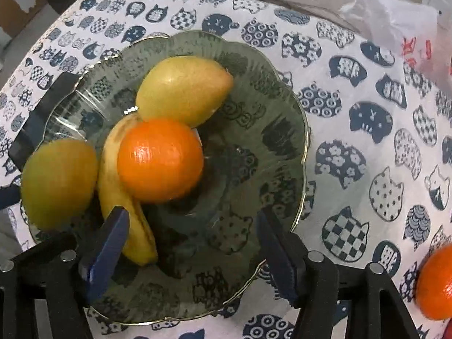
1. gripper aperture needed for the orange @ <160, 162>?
It's about 0.061m across.
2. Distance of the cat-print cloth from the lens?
About 0.142m.
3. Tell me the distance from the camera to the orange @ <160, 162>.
0.143m from the camera.
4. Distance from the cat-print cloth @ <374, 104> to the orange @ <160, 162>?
0.180m
